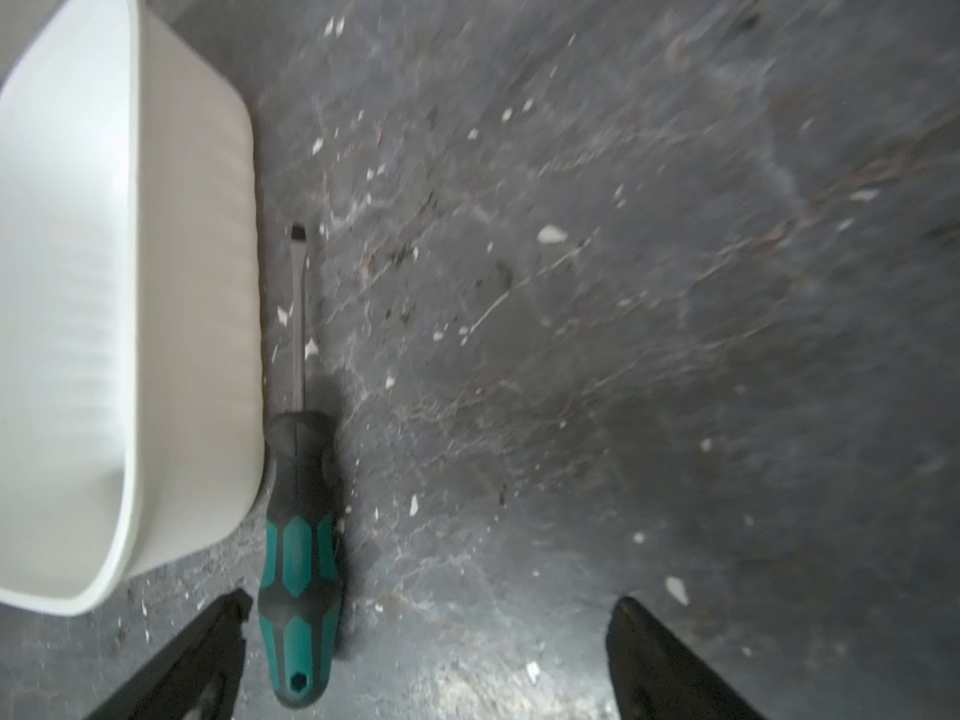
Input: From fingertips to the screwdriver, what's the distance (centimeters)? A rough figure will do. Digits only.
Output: 8
